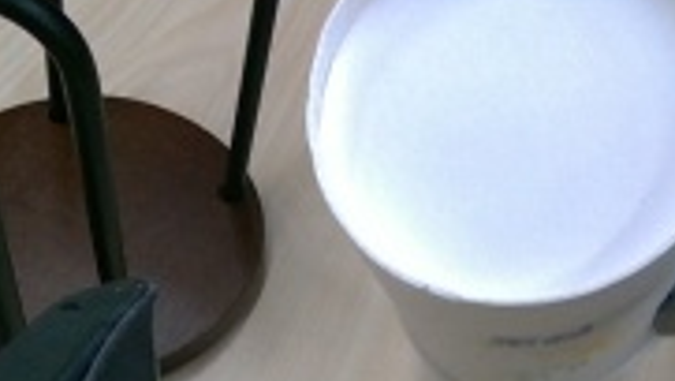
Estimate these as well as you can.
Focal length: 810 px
Okay, the spot at pixel 352,293 versus the spot at pixel 412,24: which one's closer to the camera?
spot at pixel 412,24
Depth reading at the spot at pixel 139,162 in inches? A rough figure will do. Digits only.
11
So how far away from us is the spot at pixel 445,225 in this picture in inches? A rough figure will do. Digits only.
4
For the spot at pixel 579,125 and the spot at pixel 244,323, whose distance to the camera is larger?
spot at pixel 244,323
does the spot at pixel 408,158 exceed 9 in in distance from the camera
No
